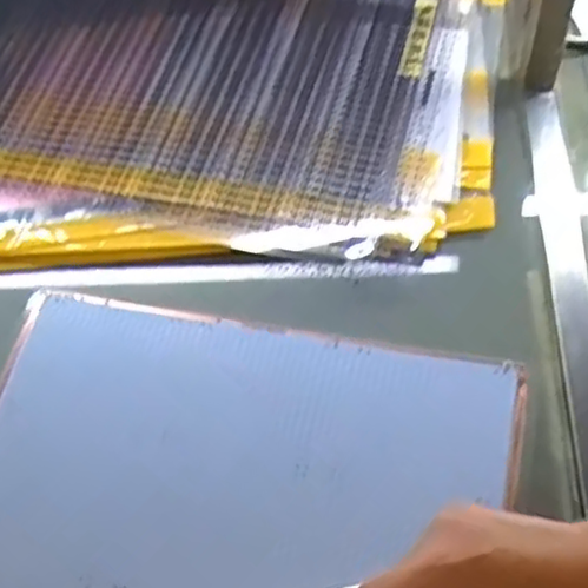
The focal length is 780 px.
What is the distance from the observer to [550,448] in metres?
0.564

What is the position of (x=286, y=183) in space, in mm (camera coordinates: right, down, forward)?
(-6, -95, 693)

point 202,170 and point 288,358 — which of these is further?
point 202,170

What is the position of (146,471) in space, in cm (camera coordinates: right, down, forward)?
(-11.1, 13.4, 58.1)

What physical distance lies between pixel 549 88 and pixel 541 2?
87 millimetres

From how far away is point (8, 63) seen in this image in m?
0.806

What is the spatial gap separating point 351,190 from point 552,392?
0.782 ft

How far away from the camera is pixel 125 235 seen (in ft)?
2.245

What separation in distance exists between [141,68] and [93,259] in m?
0.213

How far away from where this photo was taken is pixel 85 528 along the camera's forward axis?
1.851ft

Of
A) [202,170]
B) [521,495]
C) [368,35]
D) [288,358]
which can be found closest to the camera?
[521,495]

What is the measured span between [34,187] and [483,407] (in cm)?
43.9

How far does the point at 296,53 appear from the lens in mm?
780

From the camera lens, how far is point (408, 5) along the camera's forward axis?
0.800m

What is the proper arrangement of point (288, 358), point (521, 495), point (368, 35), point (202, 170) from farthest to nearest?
1. point (368, 35)
2. point (202, 170)
3. point (288, 358)
4. point (521, 495)

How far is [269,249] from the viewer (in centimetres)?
66.2

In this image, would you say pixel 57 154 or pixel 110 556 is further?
pixel 57 154

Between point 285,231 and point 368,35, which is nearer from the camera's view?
point 285,231

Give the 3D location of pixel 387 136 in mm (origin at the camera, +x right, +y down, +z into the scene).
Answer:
(83, -139, 713)

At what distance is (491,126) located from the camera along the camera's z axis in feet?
2.376

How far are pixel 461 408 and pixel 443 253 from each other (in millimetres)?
139

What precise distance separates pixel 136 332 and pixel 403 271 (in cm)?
22.5

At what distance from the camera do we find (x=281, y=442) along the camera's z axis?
57.6 cm
